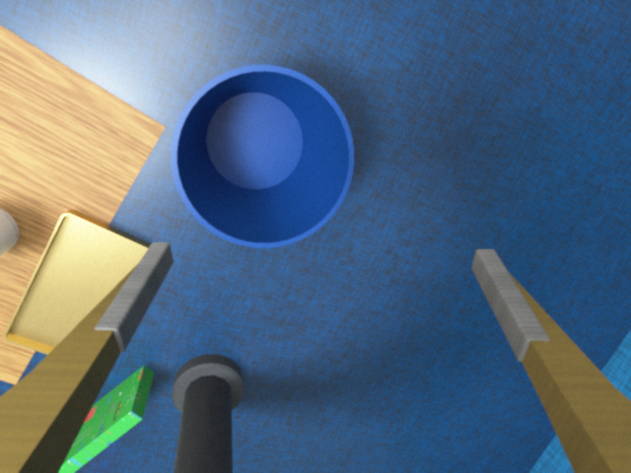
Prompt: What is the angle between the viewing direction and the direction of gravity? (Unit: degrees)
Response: 24

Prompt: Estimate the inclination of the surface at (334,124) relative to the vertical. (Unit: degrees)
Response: 4

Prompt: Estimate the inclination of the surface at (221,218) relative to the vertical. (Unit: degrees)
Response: 5

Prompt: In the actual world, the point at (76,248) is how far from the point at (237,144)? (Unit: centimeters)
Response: 20.8

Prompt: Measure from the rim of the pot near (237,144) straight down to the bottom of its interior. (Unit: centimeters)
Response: 12.4

